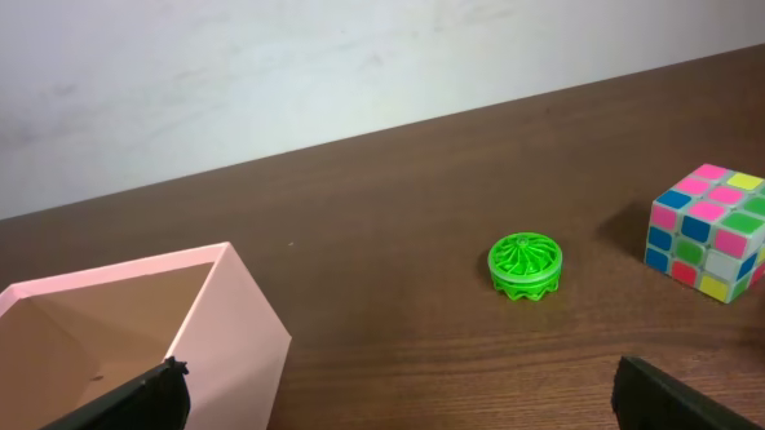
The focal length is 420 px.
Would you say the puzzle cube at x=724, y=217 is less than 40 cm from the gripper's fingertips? Yep.
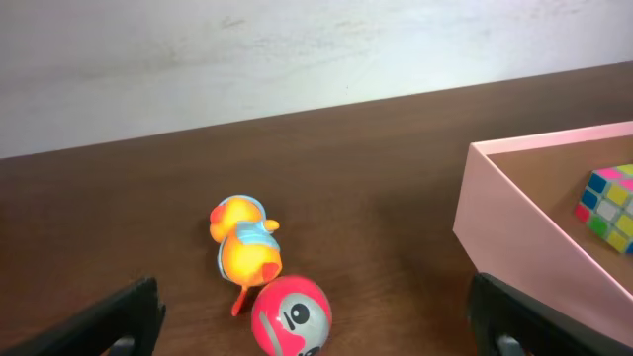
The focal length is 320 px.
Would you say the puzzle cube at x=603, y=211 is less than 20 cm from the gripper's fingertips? Nope.
